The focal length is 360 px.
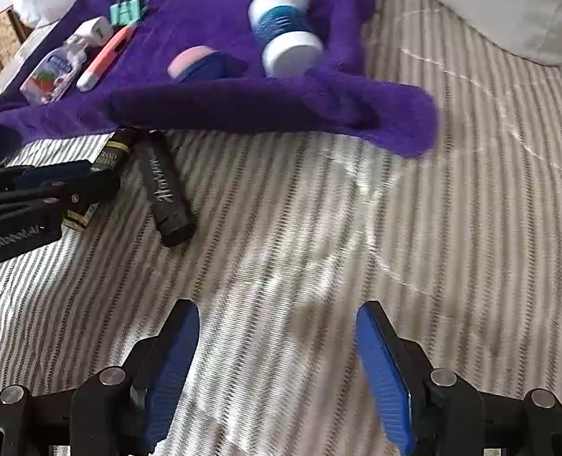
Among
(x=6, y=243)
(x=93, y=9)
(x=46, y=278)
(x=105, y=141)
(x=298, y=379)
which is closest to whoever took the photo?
(x=6, y=243)

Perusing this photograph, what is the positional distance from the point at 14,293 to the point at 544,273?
1.058ft

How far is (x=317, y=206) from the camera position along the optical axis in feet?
0.581

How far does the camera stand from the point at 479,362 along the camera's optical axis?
0.424ft

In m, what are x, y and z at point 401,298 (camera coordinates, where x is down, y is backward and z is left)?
(0.032, -0.149, -0.053)

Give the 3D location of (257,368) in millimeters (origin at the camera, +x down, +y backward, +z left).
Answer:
(63, -150, 10)

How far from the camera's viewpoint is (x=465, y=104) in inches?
7.21

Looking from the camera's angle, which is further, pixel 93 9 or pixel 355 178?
pixel 93 9

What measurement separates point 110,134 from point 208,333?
169 millimetres

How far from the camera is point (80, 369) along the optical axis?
16.5 cm

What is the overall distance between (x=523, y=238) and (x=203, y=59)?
0.706 feet

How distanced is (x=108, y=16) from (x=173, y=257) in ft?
1.068

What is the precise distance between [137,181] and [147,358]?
0.500 ft

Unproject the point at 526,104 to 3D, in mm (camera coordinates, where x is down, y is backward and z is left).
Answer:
(-76, -174, -155)

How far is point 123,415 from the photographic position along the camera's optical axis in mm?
66

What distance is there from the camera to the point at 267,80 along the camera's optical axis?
0.549 ft

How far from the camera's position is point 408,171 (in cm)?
17.3

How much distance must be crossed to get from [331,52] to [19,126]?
0.897 feet

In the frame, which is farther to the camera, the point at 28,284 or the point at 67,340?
the point at 28,284

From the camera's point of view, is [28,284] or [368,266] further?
[28,284]

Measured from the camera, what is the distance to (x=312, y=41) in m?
0.179

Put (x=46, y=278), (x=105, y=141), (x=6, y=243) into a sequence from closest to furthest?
(x=6, y=243) → (x=46, y=278) → (x=105, y=141)

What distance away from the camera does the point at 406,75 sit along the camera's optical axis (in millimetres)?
201
